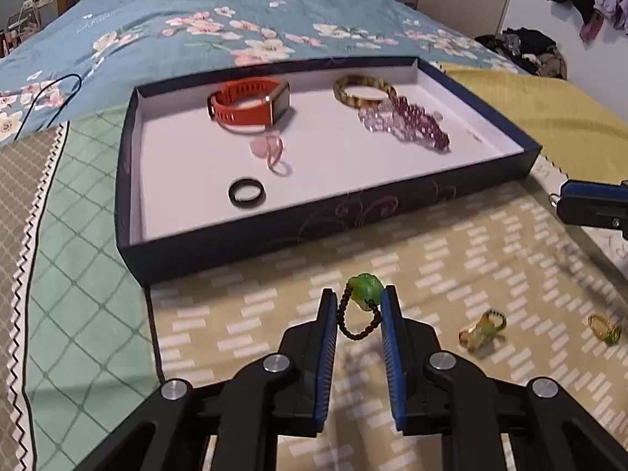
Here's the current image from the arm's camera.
- Scanning the photo bottom row first and moving up, which gets encountered later, the green stone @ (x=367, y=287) or the orange watch?
- The orange watch
- When the wrist drifts right in the image from above the green stone, is it going toward or away from the orange watch?
- Away from
- Is the green stone the wrong answer to 'which is more to the left in this image, the green stone or the orange watch?'
- Yes
- Does a band rising from the image's bottom edge touch the green stone before it touches the orange watch?
- Yes
- If the camera's far clipping plane were pulled steadily inward, which of the green stone or the orange watch would get clipped first?
- The orange watch
